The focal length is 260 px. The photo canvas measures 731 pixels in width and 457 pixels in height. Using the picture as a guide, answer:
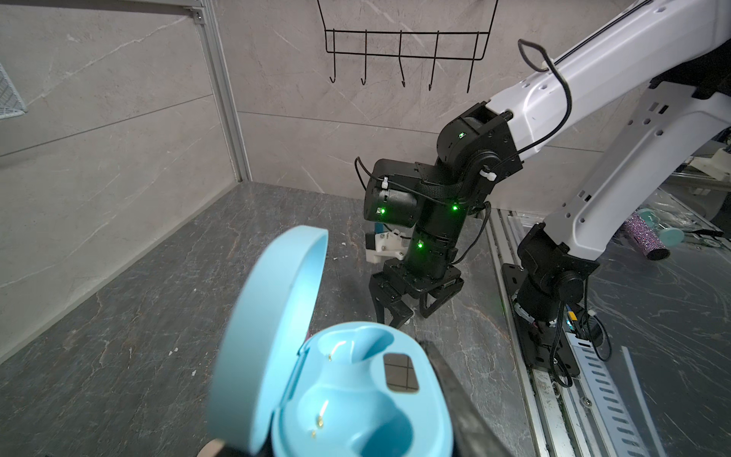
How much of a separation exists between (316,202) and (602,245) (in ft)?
1.912

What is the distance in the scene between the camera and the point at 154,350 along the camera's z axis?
0.375 metres

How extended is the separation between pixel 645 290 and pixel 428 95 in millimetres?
569

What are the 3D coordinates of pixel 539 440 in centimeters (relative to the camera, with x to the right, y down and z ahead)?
(21.0, 25.4, 30.8)

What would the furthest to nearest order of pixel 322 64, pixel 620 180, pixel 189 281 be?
pixel 322 64
pixel 189 281
pixel 620 180

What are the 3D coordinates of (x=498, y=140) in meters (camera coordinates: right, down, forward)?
(0.121, -0.064, 0.233)

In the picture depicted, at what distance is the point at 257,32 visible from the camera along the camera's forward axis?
61.4 centimetres

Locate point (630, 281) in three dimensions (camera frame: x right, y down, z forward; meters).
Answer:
(0.527, 0.123, 0.507)

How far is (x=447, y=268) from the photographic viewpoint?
1.180 ft

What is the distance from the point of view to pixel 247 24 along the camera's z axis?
61.2 centimetres

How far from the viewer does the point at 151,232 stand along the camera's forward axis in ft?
1.871

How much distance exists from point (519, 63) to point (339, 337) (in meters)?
0.647

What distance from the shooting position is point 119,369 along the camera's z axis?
35.3 cm

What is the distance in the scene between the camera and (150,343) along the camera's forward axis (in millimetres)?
383

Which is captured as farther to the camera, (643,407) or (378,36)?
(378,36)

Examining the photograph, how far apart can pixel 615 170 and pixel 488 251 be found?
30.4cm

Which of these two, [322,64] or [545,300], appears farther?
[322,64]

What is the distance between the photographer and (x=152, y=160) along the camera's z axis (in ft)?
1.810

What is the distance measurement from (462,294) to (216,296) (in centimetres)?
44.5

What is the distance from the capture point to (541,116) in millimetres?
228

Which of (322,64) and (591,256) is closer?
(591,256)

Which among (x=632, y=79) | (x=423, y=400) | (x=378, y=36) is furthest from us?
(x=378, y=36)

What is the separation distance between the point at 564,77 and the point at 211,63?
0.755 m
